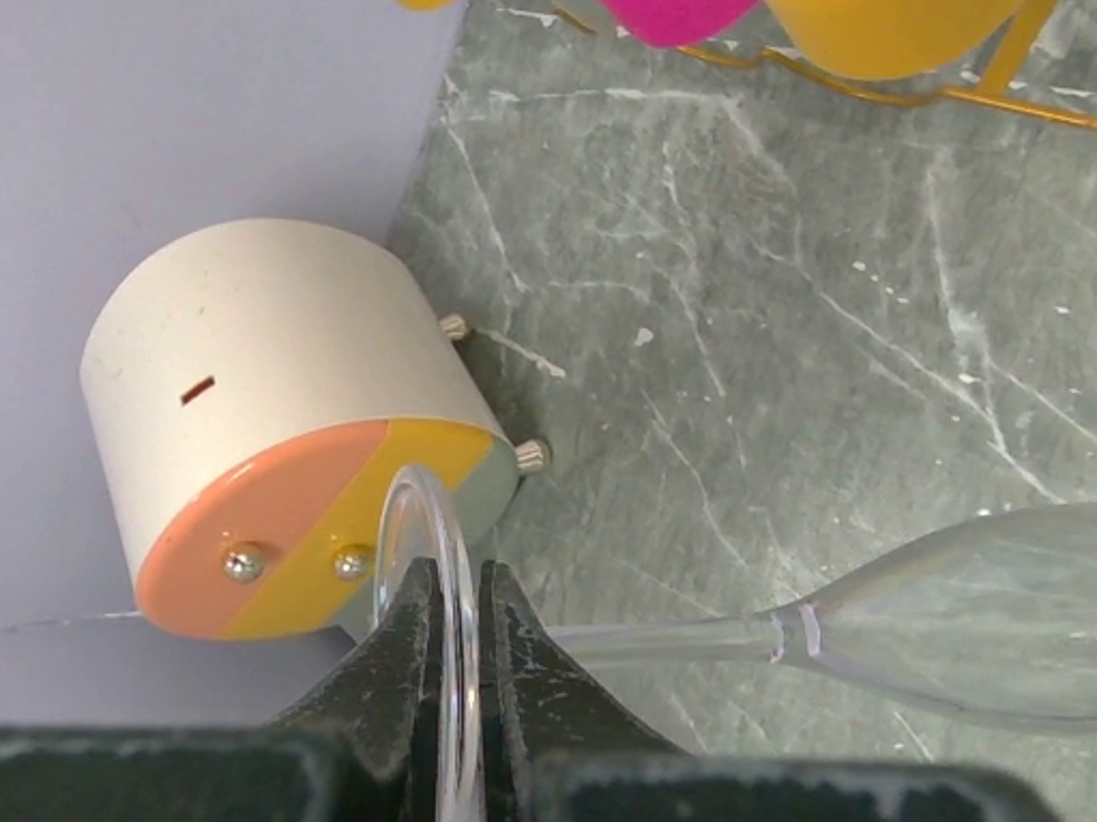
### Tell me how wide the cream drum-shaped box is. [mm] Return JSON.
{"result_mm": 227}

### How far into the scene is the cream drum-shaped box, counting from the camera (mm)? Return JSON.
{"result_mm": 442}

